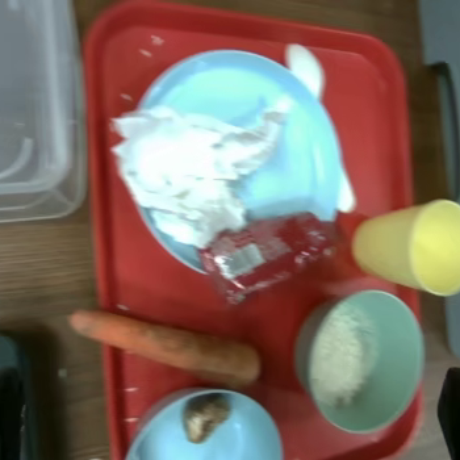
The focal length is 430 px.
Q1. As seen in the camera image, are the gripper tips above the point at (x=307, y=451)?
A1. yes

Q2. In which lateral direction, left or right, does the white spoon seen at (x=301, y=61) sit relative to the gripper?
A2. right

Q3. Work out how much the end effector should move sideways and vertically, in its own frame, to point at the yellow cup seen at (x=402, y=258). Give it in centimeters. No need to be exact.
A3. right by 13; down by 9

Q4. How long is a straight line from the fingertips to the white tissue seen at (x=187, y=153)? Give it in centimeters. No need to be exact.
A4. 23

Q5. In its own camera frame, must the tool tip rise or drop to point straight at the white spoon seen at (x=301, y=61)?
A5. up

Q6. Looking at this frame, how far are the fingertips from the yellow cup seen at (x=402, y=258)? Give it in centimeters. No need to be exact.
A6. 27

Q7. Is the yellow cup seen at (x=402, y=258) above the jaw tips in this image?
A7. yes

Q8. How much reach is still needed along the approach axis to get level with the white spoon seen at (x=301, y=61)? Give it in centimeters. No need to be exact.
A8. 34

